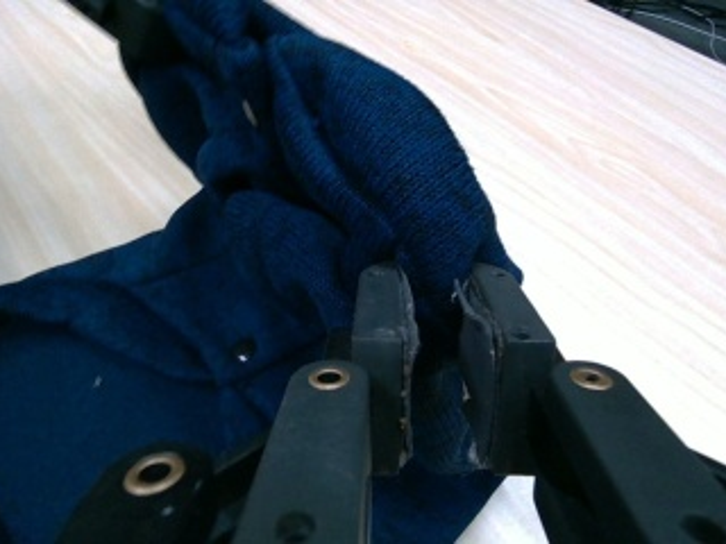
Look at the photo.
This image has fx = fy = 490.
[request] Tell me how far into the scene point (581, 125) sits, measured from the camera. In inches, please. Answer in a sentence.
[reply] In this image, the depth of point (581, 125) is roughly 12.8 in.
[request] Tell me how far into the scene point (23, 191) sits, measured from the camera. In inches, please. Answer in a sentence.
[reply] In this image, the depth of point (23, 191) is roughly 11.8 in.
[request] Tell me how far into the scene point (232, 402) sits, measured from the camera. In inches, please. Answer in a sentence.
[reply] In this image, the depth of point (232, 402) is roughly 8.2 in.
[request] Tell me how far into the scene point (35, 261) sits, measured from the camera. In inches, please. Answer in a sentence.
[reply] In this image, the depth of point (35, 261) is roughly 10.6 in.
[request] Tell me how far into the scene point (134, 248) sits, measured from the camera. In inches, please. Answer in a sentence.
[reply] In this image, the depth of point (134, 248) is roughly 10.0 in.
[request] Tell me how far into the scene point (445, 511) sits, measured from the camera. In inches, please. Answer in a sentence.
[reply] In this image, the depth of point (445, 511) is roughly 7.0 in.
